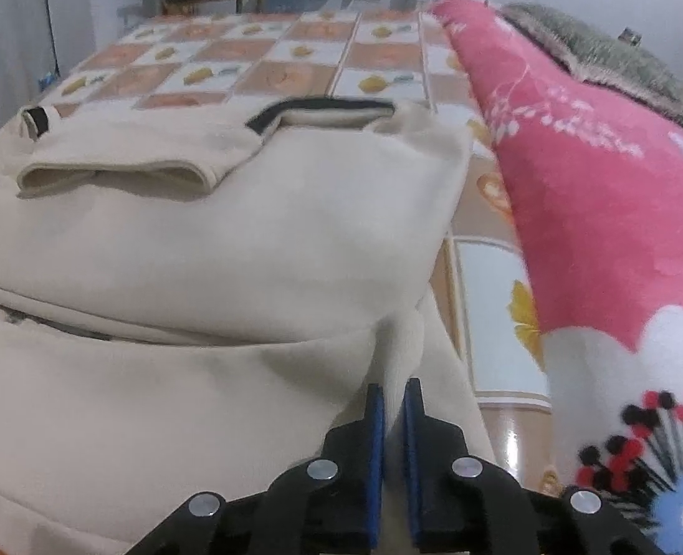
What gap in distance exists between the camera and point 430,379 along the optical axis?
14.1cm

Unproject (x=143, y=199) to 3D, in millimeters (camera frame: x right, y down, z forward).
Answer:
(-130, -51, 223)

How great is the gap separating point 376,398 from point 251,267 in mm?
95

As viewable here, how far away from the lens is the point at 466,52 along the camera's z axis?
45.2 centimetres

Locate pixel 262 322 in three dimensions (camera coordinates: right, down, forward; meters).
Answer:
(-0.034, 0.019, 0.164)

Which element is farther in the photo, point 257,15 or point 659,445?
point 257,15

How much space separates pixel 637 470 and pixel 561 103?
368mm

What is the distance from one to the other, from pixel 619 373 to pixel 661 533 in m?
0.09

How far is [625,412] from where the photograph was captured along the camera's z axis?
137 millimetres

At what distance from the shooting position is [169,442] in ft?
0.44

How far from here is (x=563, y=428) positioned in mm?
154

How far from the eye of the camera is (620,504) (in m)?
0.11

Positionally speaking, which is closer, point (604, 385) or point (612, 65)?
point (604, 385)

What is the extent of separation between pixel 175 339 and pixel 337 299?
0.256 ft

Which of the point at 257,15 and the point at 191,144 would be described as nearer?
the point at 191,144

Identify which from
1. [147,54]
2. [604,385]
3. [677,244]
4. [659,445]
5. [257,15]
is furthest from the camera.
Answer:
[257,15]

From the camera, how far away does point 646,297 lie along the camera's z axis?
6.57 inches

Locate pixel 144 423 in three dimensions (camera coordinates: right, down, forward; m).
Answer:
(-0.084, 0.058, 0.137)

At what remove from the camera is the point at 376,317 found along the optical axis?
162mm

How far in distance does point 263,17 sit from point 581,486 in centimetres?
73.9

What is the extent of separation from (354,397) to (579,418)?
4.45 inches

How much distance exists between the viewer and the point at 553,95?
34.7 centimetres

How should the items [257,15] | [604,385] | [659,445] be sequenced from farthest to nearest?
1. [257,15]
2. [604,385]
3. [659,445]
